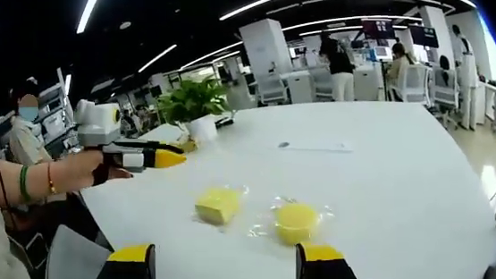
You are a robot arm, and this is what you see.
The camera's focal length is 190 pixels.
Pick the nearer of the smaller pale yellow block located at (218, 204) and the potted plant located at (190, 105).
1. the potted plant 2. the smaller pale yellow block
2
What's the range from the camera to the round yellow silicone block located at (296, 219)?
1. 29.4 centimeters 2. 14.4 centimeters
1
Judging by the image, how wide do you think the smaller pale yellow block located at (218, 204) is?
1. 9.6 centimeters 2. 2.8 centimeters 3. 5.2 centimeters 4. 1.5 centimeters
1
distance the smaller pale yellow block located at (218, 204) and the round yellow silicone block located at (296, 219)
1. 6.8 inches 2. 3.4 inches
1
